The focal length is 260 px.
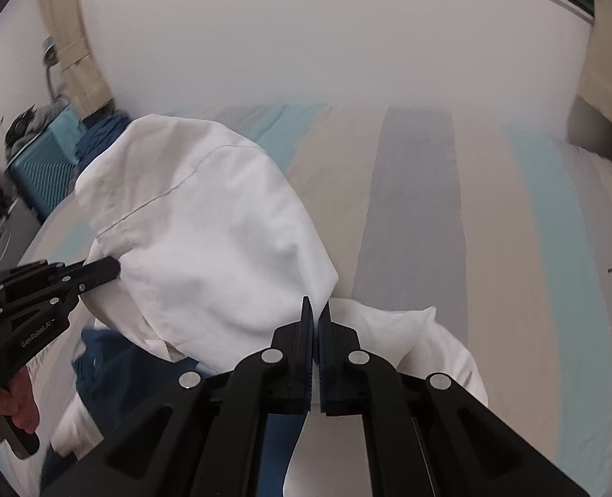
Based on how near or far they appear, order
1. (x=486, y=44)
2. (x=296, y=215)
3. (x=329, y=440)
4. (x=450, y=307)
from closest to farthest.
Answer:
(x=296, y=215)
(x=329, y=440)
(x=450, y=307)
(x=486, y=44)

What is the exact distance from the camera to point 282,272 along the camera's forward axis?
14.3cm

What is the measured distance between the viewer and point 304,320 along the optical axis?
0.346ft

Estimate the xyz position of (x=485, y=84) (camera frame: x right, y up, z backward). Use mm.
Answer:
(383, 347, -378)

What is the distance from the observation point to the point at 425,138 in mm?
403

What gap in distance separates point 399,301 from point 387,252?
0.064 metres

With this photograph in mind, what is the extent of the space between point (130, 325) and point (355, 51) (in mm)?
597

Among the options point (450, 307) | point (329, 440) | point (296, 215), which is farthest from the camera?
point (450, 307)

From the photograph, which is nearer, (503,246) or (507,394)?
(507,394)

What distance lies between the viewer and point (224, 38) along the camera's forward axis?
0.463 m

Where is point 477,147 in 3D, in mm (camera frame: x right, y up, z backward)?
(308, 181, -374)

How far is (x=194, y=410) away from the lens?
5.7 centimetres

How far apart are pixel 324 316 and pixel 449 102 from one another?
56.8cm

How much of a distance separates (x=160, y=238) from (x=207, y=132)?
0.292 ft

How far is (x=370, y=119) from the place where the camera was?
0.465 metres

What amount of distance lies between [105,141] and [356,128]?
827mm

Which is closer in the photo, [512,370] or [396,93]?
[512,370]

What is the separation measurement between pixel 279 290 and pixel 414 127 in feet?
1.434

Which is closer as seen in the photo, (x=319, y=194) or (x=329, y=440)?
(x=329, y=440)

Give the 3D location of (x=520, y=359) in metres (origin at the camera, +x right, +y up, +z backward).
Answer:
(0.227, -0.122, -0.191)

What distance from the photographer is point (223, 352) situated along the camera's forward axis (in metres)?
0.158

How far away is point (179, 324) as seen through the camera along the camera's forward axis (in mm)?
169

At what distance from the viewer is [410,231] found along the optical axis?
310mm
